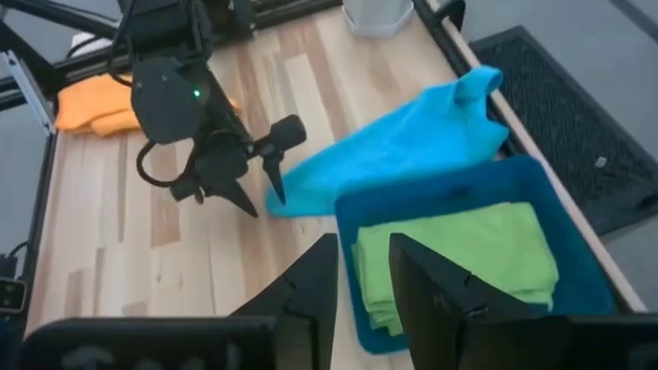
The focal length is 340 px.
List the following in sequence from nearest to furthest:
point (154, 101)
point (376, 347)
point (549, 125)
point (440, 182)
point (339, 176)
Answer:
point (154, 101), point (376, 347), point (440, 182), point (339, 176), point (549, 125)

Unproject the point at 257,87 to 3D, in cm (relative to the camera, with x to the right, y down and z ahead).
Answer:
(-12.8, -17.7, 61.4)

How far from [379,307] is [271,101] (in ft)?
1.295

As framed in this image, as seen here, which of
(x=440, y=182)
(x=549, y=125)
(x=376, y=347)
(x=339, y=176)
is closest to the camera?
(x=376, y=347)

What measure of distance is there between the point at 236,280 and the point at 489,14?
4.597 feet

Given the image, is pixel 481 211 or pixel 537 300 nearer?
pixel 537 300

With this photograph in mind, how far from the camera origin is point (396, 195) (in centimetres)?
45.0

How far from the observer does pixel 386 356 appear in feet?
1.284

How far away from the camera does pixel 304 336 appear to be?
4.8 cm

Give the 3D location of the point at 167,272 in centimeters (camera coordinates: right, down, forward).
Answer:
(-22.8, 12.3, 47.8)

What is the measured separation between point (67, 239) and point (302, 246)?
379 millimetres

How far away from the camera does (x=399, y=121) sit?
0.524 meters

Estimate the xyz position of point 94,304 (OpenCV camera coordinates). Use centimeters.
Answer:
(-32.9, 16.8, 47.3)

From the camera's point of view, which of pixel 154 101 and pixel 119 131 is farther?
pixel 119 131

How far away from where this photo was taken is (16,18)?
0.612 m

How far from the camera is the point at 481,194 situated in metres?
0.450

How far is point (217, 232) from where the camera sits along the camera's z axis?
0.495 metres

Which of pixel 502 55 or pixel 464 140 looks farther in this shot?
pixel 502 55

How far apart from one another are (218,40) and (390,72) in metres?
0.357

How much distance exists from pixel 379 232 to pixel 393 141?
17.2 cm

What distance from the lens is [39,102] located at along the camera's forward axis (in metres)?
0.628

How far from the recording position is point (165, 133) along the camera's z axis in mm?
323

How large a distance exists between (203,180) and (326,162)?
181 mm
